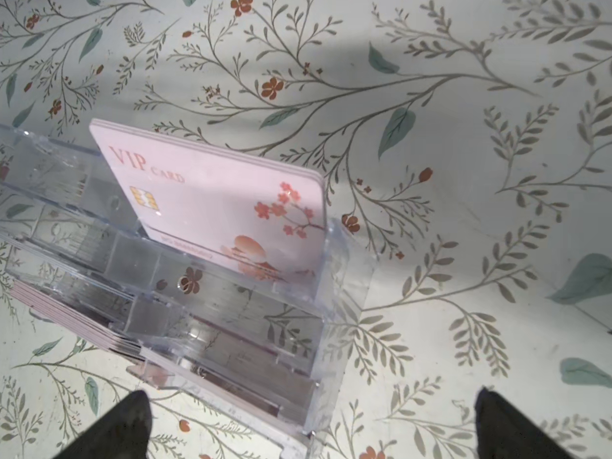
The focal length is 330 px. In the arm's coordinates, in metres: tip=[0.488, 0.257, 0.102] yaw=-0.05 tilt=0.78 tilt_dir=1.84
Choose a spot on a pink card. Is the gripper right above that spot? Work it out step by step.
Pink card: pixel (225, 205)
Spot straight below the gripper: (360, 367)
Error right in the picture: about -0.027 m
Error up in the picture: about 0.058 m
Picture right, in the arm's axes = (cos(yaw), sin(yaw)) = (cos(-0.05), sin(-0.05)) = (0.999, -0.050)
Picture up, in the arm's axes = (-sin(yaw), cos(yaw)) = (0.050, 0.999)
Move = error right * picture right + error up * picture up = -0.027 * (0.999, -0.050) + 0.058 * (0.050, 0.999) = (-0.024, 0.059) m
Goal = tip + move = (0.488, 0.257) + (-0.024, 0.059) = (0.464, 0.316) m
Length of the move = sqrt((-0.024)^2 + 0.059^2) = 0.064 m
Lined up (within 0.02 m)? 0.064 >= 0.02, so no
